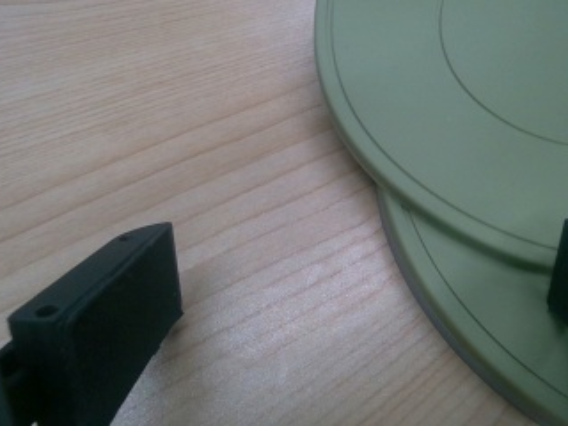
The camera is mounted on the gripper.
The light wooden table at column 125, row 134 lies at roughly 13.5 cm from the camera.
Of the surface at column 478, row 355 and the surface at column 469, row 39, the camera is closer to the surface at column 478, row 355.
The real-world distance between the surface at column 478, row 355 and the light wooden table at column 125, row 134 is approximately 12.6 cm.
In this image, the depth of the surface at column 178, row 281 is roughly 8.9 cm.
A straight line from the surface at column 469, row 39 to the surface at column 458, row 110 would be 3.3 cm long.
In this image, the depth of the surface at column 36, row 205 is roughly 12.3 cm.
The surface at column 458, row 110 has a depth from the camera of 11.4 cm.
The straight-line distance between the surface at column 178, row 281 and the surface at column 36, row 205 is 6.3 cm.
